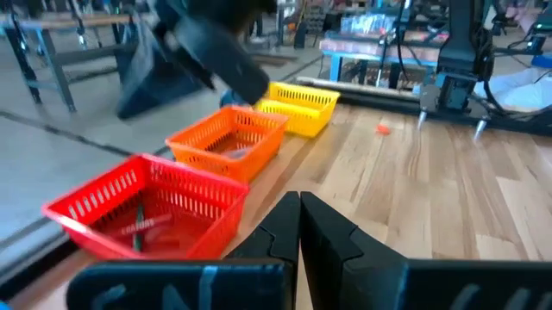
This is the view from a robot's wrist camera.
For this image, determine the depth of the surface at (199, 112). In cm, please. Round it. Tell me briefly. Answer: It's about 290 cm away.
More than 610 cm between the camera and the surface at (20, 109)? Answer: No
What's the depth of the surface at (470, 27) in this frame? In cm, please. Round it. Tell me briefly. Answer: I'd say 48 cm.
